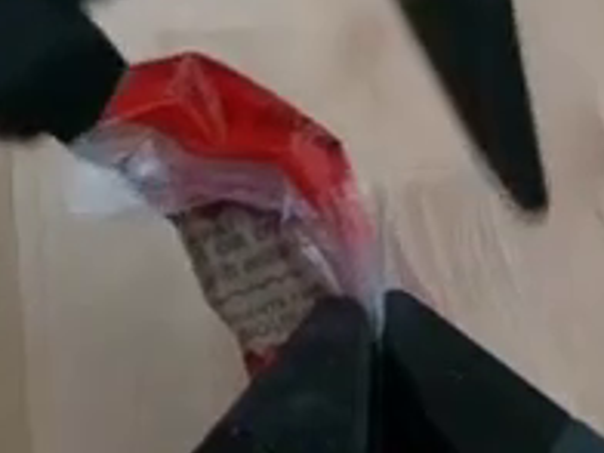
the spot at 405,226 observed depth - 29 centimetres
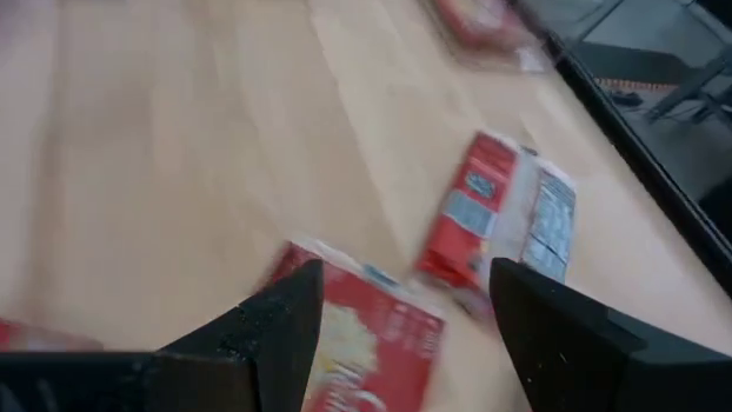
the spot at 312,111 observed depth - 29 centimetres
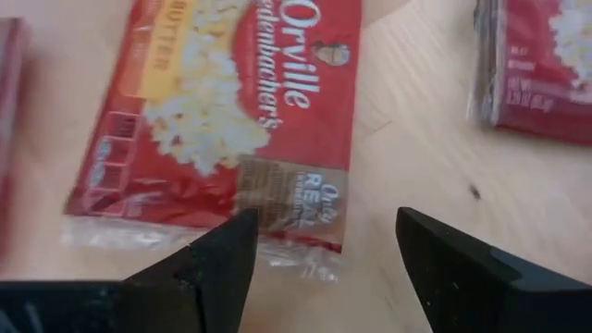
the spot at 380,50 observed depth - 14 centimetres
